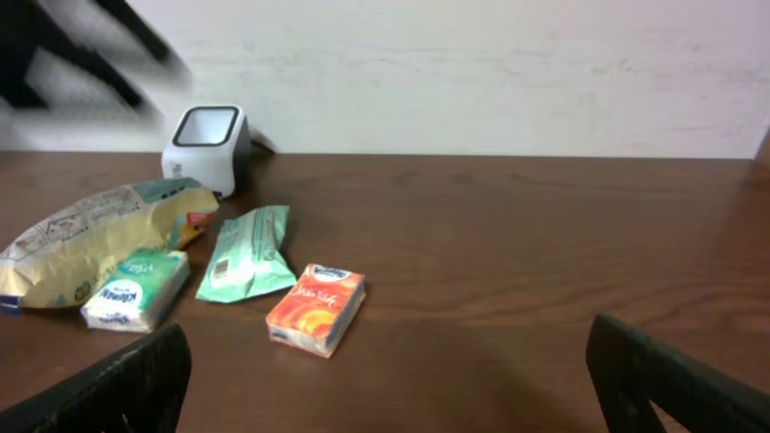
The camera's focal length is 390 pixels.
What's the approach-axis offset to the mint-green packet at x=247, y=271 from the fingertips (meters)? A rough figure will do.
Roughly 0.21 meters

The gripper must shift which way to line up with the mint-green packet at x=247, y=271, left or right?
Left

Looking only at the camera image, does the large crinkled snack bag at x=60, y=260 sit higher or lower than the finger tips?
Higher

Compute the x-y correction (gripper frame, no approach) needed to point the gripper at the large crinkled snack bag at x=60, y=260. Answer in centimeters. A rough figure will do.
26 centimeters left, 9 centimeters down

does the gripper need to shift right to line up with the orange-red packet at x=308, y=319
No

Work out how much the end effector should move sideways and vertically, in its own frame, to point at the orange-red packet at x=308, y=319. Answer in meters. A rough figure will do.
0.05 meters left, 0.12 meters down

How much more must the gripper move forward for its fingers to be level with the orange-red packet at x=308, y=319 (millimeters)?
Roughly 155 millimeters

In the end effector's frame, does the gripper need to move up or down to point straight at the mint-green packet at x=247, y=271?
Down

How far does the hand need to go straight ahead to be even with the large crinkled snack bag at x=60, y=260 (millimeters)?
Roughly 190 millimeters

